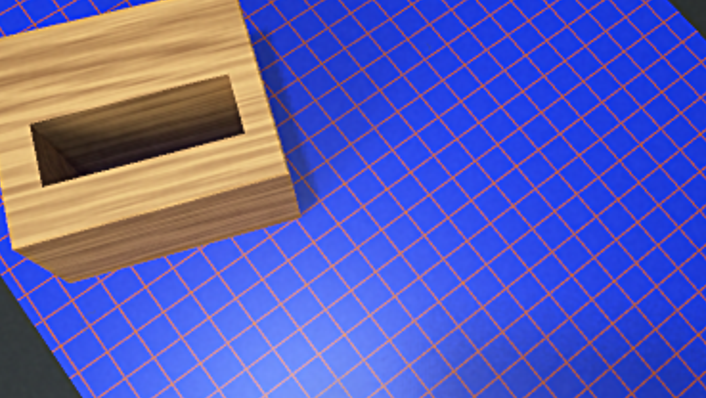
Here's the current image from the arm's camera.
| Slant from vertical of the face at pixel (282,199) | 0° |
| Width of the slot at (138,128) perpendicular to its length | 0.017 meters |
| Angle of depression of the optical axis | 72° |
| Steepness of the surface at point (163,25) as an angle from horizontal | 0° |
